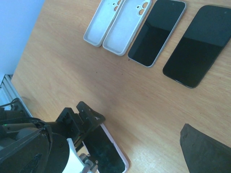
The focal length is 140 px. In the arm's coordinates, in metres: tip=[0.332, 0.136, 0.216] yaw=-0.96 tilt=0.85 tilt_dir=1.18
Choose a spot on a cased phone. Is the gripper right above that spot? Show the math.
Cased phone: at (108, 151)
Going straight down, the gripper lands at: (172, 125)
Gap right in the picture: about -0.140 m
Gap up in the picture: about -0.059 m
Picture right, in the arm's axes = (cos(yaw), sin(yaw)) = (cos(-0.96), sin(-0.96)) = (0.574, -0.819)
Picture up, in the arm's axes = (-sin(yaw), cos(yaw)) = (0.819, 0.574)
Move = gap right * picture right + gap up * picture up = -0.140 * (0.574, -0.819) + (-0.059) * (0.819, 0.574) = (-0.129, 0.081) m
New position = tip + move = (0.332, 0.136) + (-0.129, 0.081) = (0.203, 0.217) m
Length of the move = sqrt((-0.129)^2 + 0.081^2) = 0.152 m
Lined up (within 0.02 m)? 0.152 >= 0.02, so no
